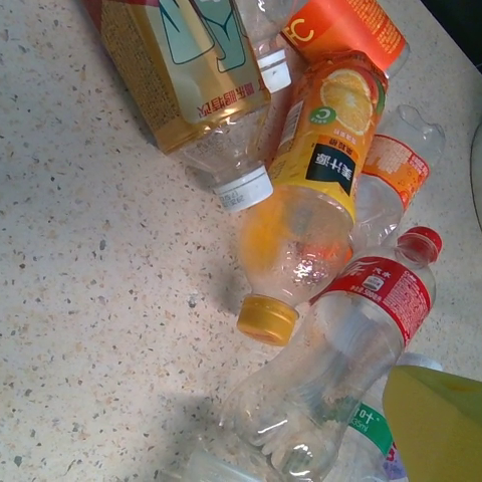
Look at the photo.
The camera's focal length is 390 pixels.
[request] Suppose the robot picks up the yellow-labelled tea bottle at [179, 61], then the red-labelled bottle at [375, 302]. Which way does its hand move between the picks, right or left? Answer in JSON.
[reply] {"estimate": "right"}
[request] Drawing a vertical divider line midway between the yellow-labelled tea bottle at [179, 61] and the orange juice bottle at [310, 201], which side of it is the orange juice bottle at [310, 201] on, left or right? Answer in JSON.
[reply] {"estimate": "right"}
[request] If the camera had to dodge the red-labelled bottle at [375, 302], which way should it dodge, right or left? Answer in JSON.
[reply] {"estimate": "left"}
